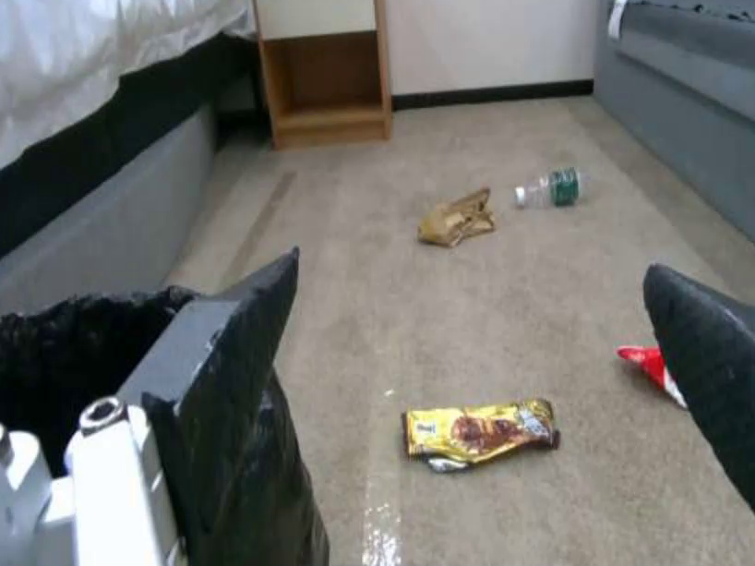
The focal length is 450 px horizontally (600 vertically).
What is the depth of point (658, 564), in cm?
46.8
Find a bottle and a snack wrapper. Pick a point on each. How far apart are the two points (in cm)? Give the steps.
Bottle: pixel (560, 188), depth ≈ 108.4 cm
Snack wrapper: pixel (455, 438), depth ≈ 59.2 cm
Difference across the image ≈ 42.1 cm
Depth difference = 108.4 - 59.2 = 49.2 cm
Total distance = sqrt(difference across the image^2 + depth difference^2) = sqrt(42.1^2 + 49.2^2) = 64.8 cm
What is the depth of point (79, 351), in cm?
33.6
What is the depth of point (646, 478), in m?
0.544
